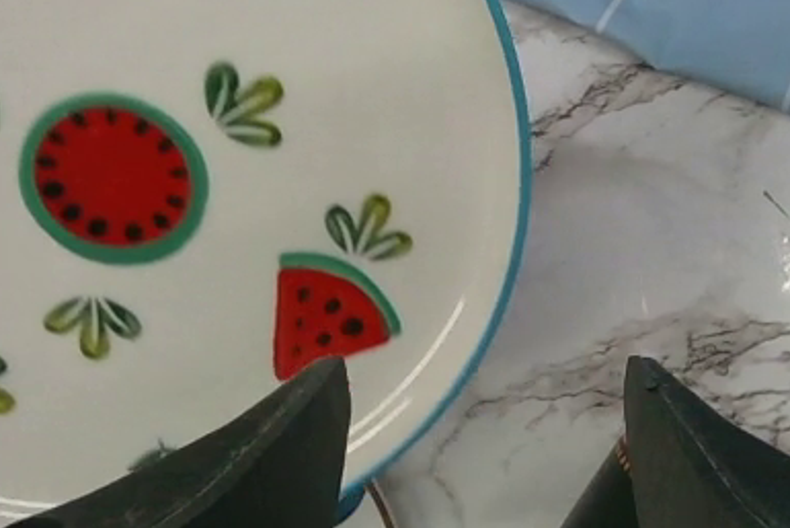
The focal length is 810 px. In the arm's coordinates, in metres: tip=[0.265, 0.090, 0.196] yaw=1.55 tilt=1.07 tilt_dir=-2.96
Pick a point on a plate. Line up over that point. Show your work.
Plate: at (193, 136)
Spot straight below the gripper: (658, 393)
Gap right in the picture ≈ -0.073 m
Gap up in the picture ≈ 0.056 m
Picture right, in the arm's axes = (cos(yaw), sin(yaw)) = (cos(1.55), sin(1.55)) = (0.021, 1.000)
Picture up, in the arm's axes = (-sin(yaw), cos(yaw)) = (-1.000, 0.021)
Move = gap right * picture right + gap up * picture up = -0.073 * (0.021, 1.000) + 0.056 * (-1.000, 0.021) = (-0.058, -0.072) m
Target = tip + move = (0.265, 0.090) + (-0.058, -0.072) = (0.207, 0.018) m
Distance to move = sqrt((-0.058)^2 + (-0.072)^2) = 0.092 m
Lined up already (within 0.02 m)? 0.092 >= 0.02, so no
